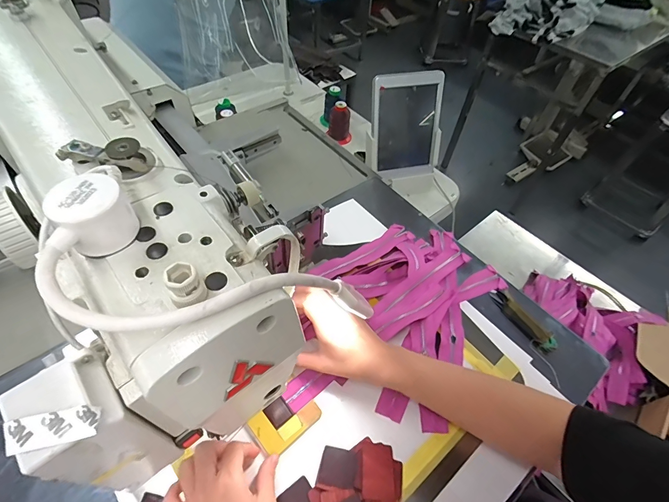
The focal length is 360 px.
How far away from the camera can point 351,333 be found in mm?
393

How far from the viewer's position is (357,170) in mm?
690

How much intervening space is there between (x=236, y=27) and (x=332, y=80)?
76.1 cm

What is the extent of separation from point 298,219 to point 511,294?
330 millimetres

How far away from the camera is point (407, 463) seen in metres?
0.391

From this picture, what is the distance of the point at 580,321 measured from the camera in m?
0.762

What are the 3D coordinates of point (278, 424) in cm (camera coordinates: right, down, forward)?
(-6.2, 19.4, 40.2)

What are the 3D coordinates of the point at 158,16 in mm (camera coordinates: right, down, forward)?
(-489, -652, 1003)

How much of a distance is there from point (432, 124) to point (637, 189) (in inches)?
85.11

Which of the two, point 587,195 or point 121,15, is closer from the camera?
point 121,15

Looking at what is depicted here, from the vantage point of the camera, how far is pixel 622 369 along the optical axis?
0.753 meters

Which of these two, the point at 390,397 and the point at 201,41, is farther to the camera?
the point at 201,41

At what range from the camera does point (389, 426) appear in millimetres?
414

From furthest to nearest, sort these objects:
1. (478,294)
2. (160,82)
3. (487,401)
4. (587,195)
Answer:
(587,195), (160,82), (478,294), (487,401)

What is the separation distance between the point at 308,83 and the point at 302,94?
3.8cm

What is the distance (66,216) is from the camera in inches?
7.69

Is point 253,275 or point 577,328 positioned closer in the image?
point 253,275

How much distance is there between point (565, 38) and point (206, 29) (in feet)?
4.135

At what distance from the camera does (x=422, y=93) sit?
69.8 centimetres

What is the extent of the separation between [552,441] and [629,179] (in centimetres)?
252.0

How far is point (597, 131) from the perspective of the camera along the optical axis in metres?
2.114

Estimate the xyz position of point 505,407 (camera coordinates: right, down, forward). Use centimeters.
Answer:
(18.0, 16.6, 38.0)

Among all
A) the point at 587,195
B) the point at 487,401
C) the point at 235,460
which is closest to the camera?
the point at 235,460
